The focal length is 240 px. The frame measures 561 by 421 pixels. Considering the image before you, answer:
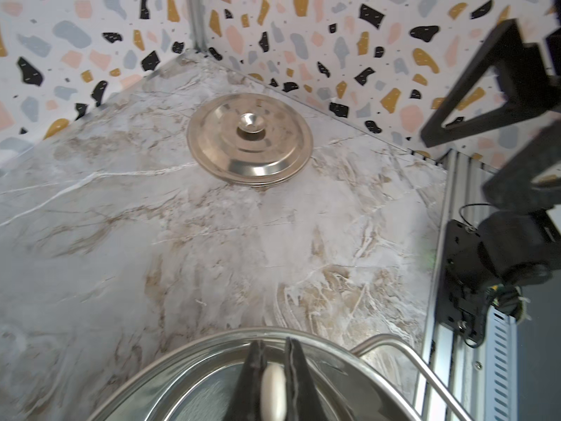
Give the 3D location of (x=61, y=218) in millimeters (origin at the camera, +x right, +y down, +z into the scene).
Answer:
(-335, 12, 355)

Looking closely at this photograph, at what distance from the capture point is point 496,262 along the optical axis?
0.314 metres

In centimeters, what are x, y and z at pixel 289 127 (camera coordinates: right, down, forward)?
(2.0, -16.7, 52.0)

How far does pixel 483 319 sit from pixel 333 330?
23.9 cm

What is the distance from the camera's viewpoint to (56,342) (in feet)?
0.907

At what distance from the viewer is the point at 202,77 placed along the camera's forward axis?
0.590 meters

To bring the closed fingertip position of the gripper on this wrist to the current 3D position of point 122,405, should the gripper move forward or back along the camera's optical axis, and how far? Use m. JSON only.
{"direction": "forward", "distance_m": 0.047}

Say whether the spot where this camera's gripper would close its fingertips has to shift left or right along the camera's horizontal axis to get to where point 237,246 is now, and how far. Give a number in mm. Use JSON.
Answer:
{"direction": "left", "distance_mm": 68}

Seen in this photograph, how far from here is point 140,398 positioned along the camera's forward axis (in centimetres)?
14.8

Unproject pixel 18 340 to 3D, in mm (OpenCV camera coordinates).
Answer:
(-315, 145, 272)

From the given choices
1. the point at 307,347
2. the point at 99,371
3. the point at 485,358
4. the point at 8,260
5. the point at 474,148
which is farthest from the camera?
the point at 474,148

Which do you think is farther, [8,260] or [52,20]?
[52,20]

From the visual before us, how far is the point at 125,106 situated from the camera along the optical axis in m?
0.496

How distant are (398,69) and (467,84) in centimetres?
42.9

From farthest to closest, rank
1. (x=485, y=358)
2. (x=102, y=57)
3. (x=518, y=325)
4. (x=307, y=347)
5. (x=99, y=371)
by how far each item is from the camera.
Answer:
(x=102, y=57)
(x=518, y=325)
(x=485, y=358)
(x=99, y=371)
(x=307, y=347)

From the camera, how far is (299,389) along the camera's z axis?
0.221ft

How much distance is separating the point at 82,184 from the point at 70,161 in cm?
5.7

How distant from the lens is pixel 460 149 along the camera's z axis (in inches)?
22.92

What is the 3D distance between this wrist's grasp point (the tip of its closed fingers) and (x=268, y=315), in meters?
0.251

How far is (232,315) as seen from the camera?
32.2 cm

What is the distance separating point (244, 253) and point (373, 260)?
0.710 feet

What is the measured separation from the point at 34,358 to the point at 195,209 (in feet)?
0.835

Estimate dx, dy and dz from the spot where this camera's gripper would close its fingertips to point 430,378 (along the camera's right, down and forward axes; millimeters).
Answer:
(105, 56, 68)

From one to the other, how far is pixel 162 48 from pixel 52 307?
22.35 inches

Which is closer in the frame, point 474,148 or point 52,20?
point 52,20

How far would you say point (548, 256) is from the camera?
0.897 ft

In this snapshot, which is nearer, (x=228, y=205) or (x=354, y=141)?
(x=228, y=205)
